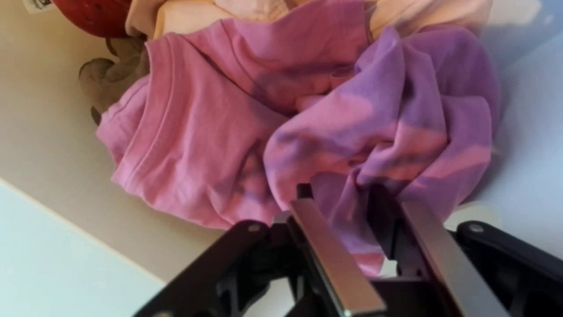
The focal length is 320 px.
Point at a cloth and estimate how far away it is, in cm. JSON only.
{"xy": [210, 138], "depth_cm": 18.2}
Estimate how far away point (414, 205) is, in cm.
12.9
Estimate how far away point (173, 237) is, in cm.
25.0
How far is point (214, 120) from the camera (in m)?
0.183
